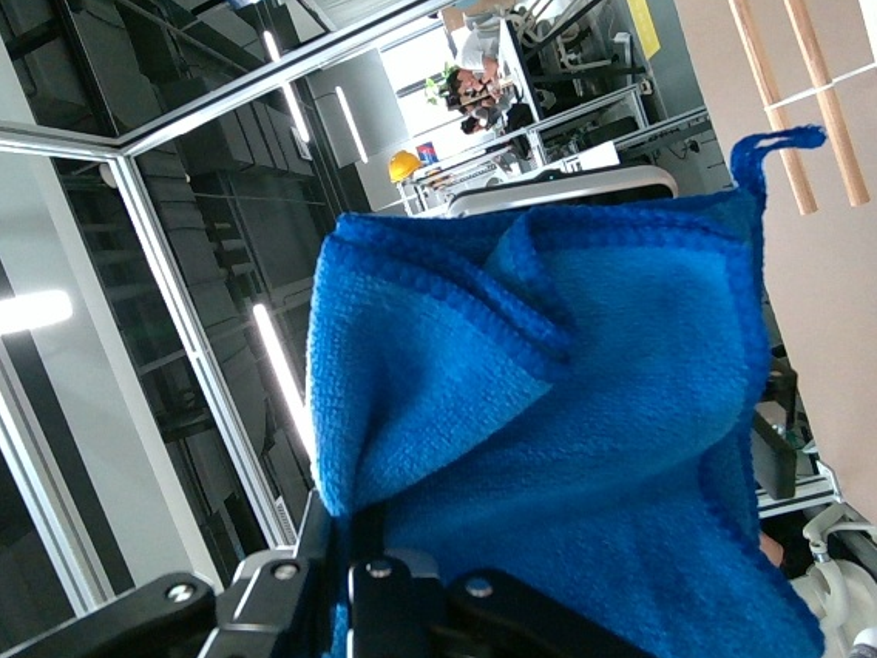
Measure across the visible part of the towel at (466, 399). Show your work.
Actual span ≈ 11.1 cm
Edges: (309, 399), (758, 399)
Span in the image = 758 − 309 = 449 px
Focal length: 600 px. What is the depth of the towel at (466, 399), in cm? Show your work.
Distance = focal length × actual span ÷ span in the image = 600 × 11.1 ÷ 449 = 14.8 cm
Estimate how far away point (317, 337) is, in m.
0.139
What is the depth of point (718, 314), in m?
0.150
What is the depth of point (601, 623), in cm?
14.6
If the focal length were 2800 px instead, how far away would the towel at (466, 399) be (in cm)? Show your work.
Distance = focal length × actual span ÷ span in the image = 2800 × 11.1 ÷ 449 = 69.2 cm
